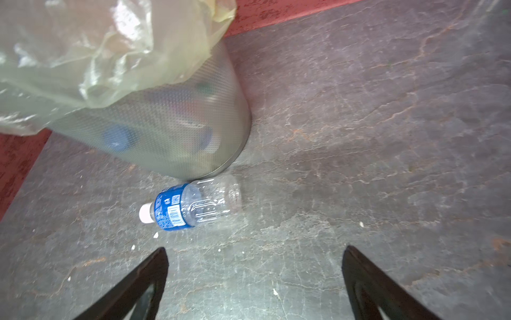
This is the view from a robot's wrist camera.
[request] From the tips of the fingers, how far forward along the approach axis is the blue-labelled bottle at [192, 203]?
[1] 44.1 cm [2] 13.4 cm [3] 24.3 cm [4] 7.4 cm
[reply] 2
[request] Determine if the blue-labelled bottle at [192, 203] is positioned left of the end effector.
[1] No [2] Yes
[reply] 2
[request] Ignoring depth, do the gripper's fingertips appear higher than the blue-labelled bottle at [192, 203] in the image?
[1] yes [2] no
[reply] 2
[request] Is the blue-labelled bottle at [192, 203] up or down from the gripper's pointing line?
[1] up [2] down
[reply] 2
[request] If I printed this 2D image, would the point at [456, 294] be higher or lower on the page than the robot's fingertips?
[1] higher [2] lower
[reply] 2
